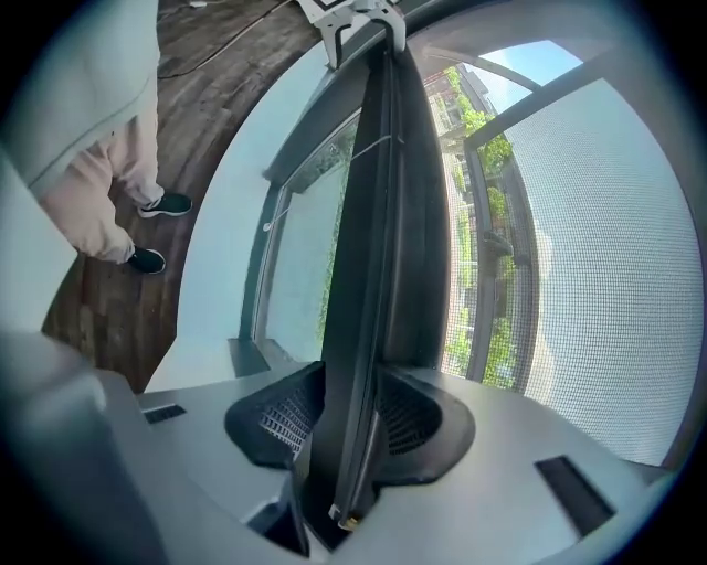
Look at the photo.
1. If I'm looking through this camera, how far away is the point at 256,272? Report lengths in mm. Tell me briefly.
I'd estimate 798 millimetres.
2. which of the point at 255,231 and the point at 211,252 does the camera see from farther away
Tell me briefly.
The point at 255,231.
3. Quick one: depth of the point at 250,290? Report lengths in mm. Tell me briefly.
I'd estimate 776 millimetres.
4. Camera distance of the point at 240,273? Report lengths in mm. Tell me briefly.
Around 744 millimetres.
